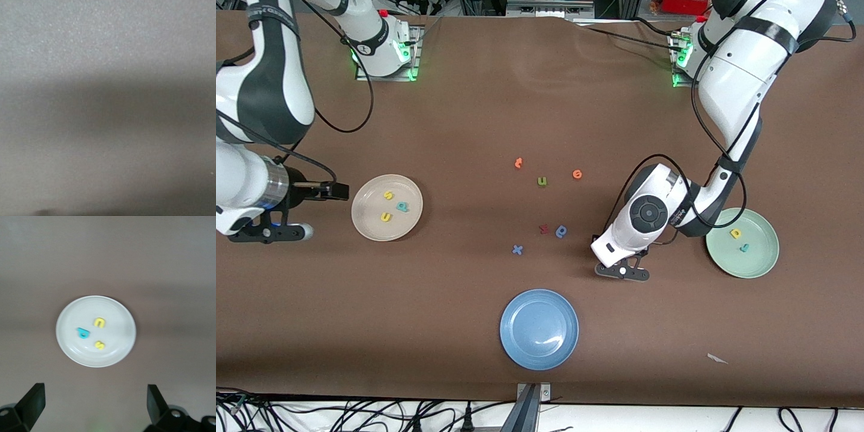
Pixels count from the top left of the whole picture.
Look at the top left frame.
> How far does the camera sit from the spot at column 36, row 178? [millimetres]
168
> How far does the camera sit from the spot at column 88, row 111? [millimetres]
164
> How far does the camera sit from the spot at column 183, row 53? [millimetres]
158
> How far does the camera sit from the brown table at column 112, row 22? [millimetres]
158
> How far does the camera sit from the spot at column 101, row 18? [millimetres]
158
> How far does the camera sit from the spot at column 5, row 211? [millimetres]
171
